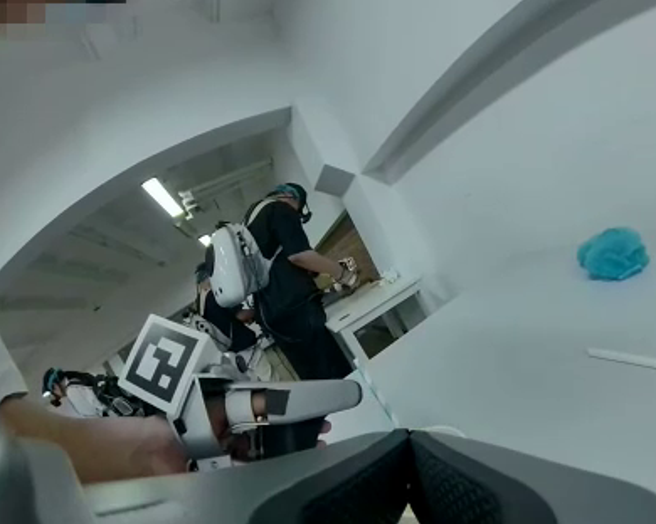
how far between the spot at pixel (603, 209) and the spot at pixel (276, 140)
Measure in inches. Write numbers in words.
one hundred thirty-seven inches

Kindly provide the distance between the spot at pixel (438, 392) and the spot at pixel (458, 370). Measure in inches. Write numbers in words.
two inches

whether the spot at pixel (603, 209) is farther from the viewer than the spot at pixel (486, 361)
yes

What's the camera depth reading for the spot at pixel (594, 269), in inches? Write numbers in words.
twelve inches

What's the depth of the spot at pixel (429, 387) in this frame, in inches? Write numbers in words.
fourteen inches

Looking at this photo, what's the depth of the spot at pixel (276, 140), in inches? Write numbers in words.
one hundred thirty-two inches

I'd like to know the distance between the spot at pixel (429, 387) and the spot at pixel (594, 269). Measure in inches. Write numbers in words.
sixteen inches

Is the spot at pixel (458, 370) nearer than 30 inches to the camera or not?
yes

